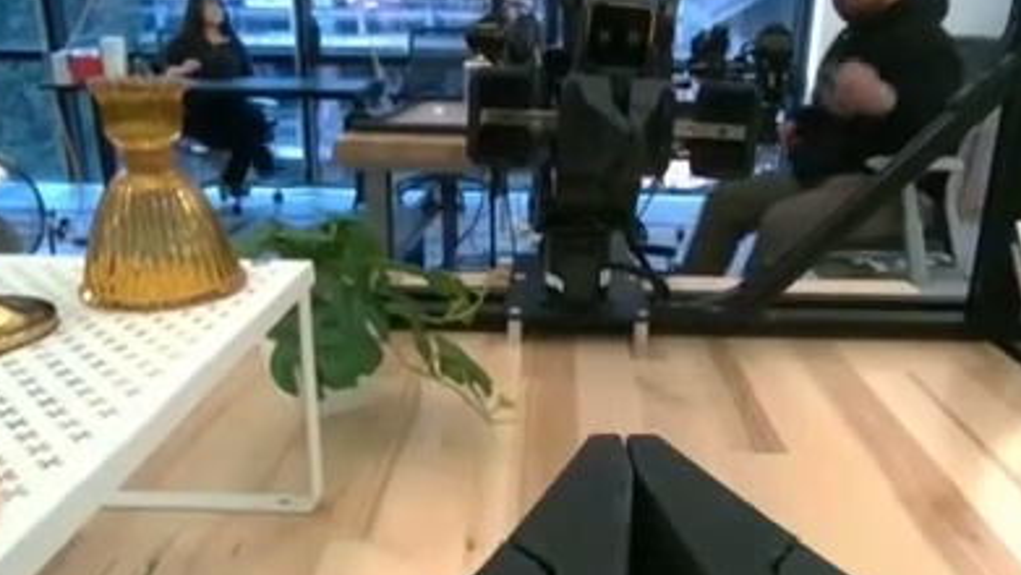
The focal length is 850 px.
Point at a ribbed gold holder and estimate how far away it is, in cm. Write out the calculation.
Location: (160, 267)
Edge pixels: (163, 79), (163, 307)
Size in pixels = 307 − 79 = 228 px
Physical size ≈ 9.8 cm
Distance = focal length × physical size / size in pixels = 850 × 9.8 / 228 = 36.5 cm
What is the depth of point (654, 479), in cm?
9.1
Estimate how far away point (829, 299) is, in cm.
80.4
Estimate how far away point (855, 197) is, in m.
0.717
